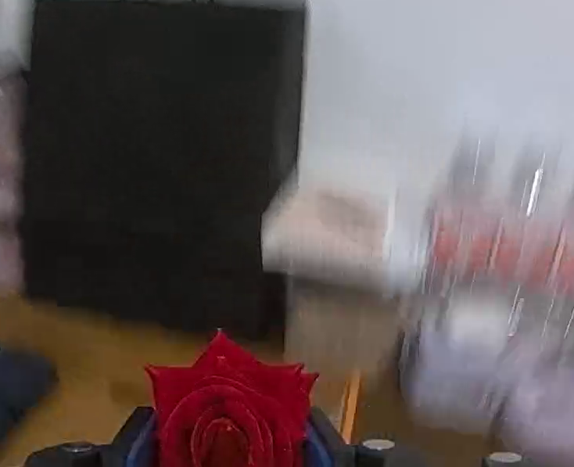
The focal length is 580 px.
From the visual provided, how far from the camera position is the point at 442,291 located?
51.7cm

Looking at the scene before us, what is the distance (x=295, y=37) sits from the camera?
1.511 ft

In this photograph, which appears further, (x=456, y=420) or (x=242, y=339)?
(x=242, y=339)

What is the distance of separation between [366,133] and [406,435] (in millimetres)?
277

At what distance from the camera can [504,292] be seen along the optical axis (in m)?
0.515

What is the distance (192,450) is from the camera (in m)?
0.116

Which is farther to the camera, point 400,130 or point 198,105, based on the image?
point 400,130

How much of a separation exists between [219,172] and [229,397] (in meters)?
0.365

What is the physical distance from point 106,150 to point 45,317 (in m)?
0.156

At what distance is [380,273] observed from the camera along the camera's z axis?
1.437 feet

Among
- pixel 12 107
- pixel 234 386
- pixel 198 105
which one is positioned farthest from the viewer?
pixel 12 107

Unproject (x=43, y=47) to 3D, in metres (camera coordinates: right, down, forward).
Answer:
(-0.214, -0.171, 0.475)

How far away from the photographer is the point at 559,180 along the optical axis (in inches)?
20.19

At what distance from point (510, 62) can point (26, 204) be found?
1.568 ft

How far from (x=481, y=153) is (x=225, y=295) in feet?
0.886

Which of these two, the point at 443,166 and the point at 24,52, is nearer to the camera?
the point at 24,52

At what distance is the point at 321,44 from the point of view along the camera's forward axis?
20.71 inches

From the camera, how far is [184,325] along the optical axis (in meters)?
0.532

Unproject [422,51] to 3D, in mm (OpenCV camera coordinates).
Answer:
(125, -167, 508)

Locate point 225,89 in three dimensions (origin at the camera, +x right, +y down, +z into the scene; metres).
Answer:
(-0.047, -0.113, 0.448)

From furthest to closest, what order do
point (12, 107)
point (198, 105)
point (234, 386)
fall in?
point (12, 107) > point (198, 105) > point (234, 386)

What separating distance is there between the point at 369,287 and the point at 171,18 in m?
0.269

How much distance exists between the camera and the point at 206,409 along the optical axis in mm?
121
